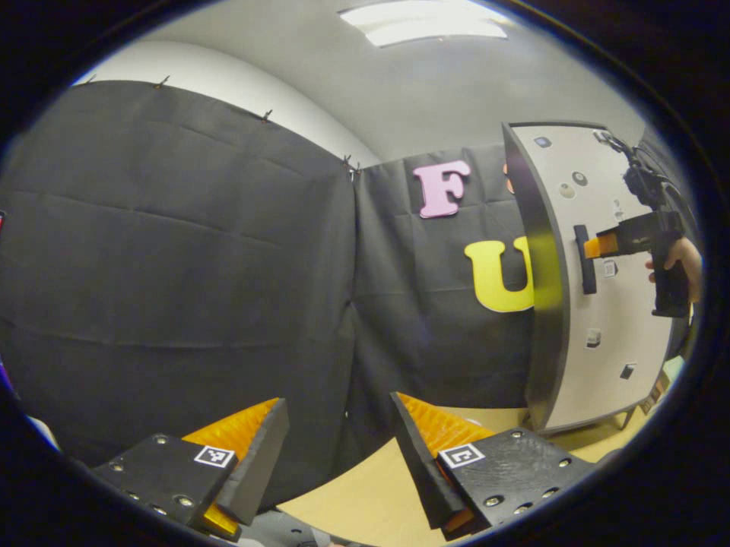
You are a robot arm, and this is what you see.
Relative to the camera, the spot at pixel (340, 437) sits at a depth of 35.7 inches.
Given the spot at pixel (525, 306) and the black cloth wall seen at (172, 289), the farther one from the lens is the spot at pixel (525, 306).
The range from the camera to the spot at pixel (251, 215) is 29.6 inches.
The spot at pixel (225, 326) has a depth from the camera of 24.0 inches.
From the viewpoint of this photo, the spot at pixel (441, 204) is 43.3 inches away.
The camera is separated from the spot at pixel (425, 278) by 40.5 inches.
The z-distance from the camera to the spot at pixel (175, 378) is 17.0 inches.
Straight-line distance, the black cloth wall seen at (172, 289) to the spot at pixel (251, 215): 15.7 inches.
